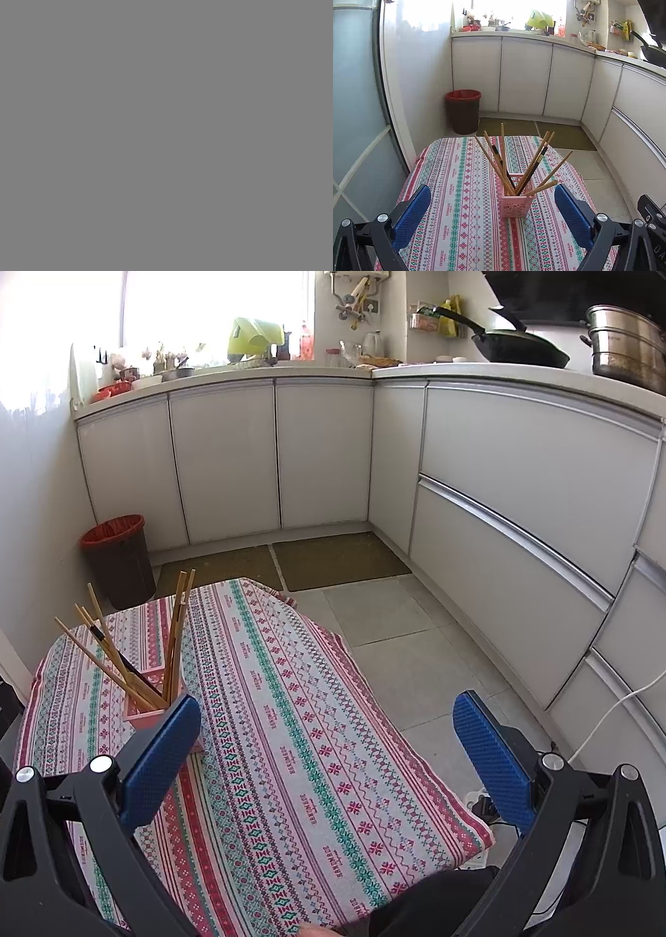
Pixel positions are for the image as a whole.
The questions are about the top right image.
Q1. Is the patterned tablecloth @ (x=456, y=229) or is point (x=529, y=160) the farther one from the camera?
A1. Point (x=529, y=160)

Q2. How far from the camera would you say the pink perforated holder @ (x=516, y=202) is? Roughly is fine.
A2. About 32 cm

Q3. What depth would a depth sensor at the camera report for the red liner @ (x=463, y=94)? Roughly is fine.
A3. About 120 cm

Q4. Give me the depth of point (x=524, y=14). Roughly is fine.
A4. About 132 cm

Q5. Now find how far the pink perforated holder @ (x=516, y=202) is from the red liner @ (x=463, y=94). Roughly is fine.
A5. About 106 cm

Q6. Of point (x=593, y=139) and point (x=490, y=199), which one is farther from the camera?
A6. Point (x=593, y=139)

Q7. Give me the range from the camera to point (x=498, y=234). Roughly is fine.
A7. About 32 cm

